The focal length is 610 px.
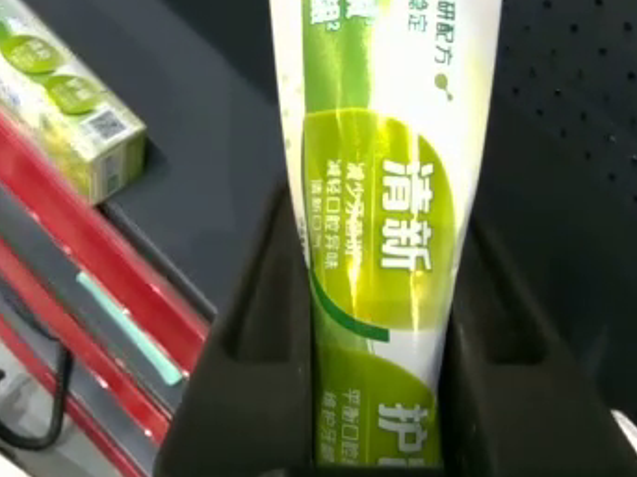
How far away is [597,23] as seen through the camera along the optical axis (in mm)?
404

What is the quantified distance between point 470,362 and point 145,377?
0.699 meters

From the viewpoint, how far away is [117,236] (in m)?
0.354

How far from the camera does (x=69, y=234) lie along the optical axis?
0.368 meters

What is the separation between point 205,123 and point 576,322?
0.282 metres

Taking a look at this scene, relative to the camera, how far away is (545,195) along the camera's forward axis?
45.6 centimetres

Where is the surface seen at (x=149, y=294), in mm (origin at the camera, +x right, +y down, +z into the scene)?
(-97, 31, 352)

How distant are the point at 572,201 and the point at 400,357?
41.5 cm

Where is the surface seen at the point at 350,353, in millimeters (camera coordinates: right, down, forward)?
(4, 16, 89)

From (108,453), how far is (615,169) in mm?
971

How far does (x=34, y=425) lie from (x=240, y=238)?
940 millimetres

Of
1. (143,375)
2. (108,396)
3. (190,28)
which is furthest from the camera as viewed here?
(108,396)

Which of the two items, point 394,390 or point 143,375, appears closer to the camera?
point 394,390

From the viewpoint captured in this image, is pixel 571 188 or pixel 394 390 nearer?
pixel 394 390

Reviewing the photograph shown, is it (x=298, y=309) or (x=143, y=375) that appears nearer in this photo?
(x=298, y=309)

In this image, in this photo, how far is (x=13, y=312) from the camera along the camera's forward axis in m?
1.090

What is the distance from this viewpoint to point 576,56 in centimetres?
42.7

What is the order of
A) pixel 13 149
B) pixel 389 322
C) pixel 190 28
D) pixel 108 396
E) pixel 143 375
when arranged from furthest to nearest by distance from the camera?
pixel 108 396 → pixel 143 375 → pixel 190 28 → pixel 13 149 → pixel 389 322

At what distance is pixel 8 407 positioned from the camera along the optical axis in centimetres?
112.1

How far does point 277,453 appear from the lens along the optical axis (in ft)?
0.233

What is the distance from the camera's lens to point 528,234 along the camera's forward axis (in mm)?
438

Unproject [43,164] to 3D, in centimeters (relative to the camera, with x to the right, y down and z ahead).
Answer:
(-16.0, -4.4, 35.5)
